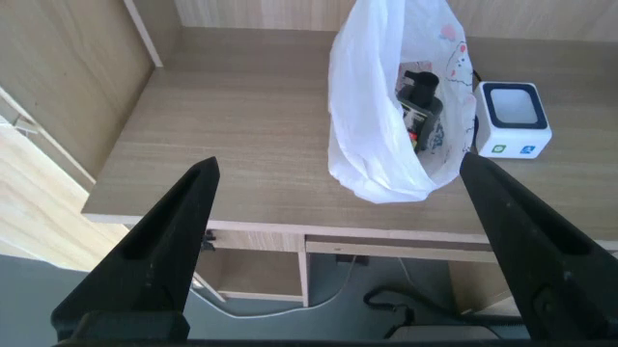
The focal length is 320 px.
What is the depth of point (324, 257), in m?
1.097
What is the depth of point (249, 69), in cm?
60.2
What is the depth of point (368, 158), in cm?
38.8
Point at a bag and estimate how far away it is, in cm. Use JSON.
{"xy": [380, 106], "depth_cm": 35.6}
